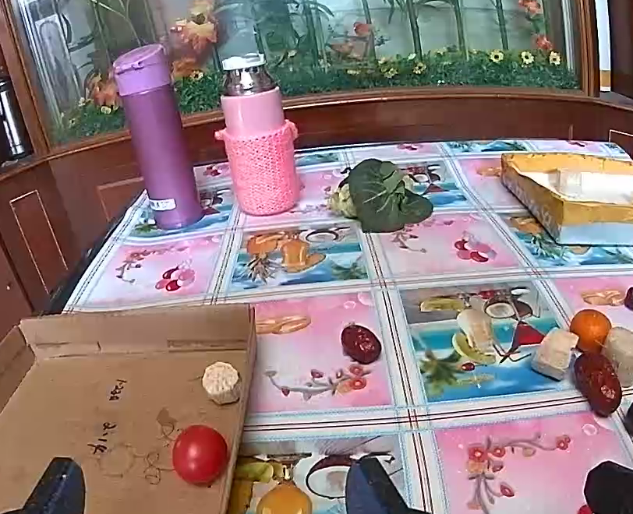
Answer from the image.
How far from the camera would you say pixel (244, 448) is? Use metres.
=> It's about 0.261 metres away.
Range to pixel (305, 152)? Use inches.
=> The camera is 28.7 inches from pixel (305, 152).
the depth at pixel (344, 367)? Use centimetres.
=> 32.0 centimetres.
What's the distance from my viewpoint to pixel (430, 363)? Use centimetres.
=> Somewhere near 31.8 centimetres.
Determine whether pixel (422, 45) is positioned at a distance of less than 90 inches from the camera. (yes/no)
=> Yes.
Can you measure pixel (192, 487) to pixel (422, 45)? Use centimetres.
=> Best guess: 145.1 centimetres.
